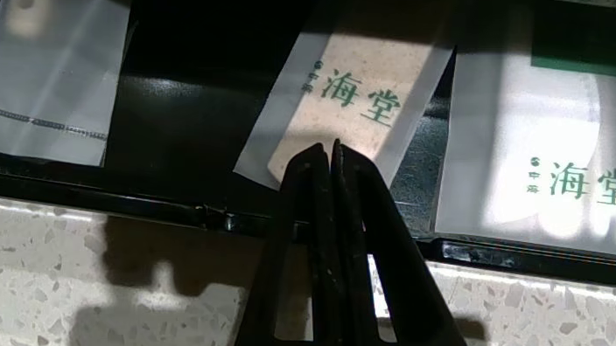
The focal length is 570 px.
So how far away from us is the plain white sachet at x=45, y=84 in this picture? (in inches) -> 5.6 in
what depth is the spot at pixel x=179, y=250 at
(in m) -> 0.159 m
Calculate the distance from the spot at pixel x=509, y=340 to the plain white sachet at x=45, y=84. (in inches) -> 5.5 in
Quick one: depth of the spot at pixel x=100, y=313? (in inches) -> 6.2 in
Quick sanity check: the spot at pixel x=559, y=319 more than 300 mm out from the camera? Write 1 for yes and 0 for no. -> 0
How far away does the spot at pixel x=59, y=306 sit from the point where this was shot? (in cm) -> 15.7 cm
